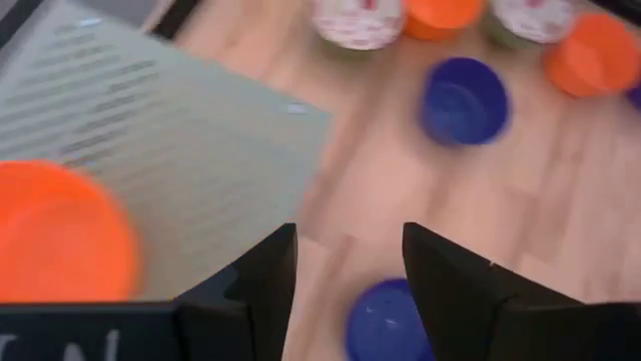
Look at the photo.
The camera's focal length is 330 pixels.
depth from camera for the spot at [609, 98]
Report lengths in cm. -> 48.6 centimeters
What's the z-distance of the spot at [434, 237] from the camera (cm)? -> 8.9 centimeters
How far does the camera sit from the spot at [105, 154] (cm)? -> 22.0 centimeters
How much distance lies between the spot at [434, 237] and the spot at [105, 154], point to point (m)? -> 0.225 meters
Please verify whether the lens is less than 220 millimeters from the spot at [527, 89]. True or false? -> false
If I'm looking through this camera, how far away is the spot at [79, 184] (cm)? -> 19.9 centimeters
